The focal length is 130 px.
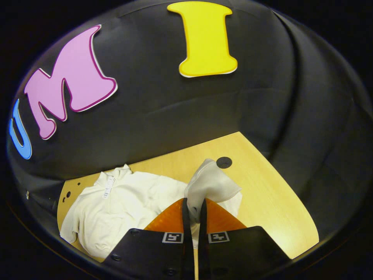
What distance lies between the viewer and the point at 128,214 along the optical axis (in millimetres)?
282

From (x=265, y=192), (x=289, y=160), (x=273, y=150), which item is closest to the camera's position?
(x=265, y=192)

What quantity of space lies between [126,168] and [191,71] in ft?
1.527

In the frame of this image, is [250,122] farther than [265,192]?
Yes

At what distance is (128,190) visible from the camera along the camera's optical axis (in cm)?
36.4

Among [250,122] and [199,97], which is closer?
[199,97]

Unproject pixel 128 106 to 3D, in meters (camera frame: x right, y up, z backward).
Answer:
(-0.150, 0.101, -0.291)

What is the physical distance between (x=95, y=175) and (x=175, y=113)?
1.750 ft

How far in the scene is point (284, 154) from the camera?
0.454 m

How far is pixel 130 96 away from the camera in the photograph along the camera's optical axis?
27.4cm

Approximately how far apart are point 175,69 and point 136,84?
0.334 feet

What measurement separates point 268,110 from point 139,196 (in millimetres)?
590

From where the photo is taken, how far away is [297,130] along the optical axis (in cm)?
35.6

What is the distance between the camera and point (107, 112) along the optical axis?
27.9 cm

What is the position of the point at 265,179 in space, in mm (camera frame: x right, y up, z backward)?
(236, -135, -303)

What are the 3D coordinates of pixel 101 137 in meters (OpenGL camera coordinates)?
(-0.272, 0.013, -0.332)

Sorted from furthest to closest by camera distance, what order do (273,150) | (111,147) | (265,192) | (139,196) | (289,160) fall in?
(273,150) > (289,160) > (111,147) > (139,196) > (265,192)

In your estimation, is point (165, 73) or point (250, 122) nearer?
point (165, 73)

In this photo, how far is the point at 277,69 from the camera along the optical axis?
11.13 inches

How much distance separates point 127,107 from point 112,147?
0.603ft

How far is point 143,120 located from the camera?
34.1 centimetres

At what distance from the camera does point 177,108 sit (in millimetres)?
345

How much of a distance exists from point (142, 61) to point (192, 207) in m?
0.322
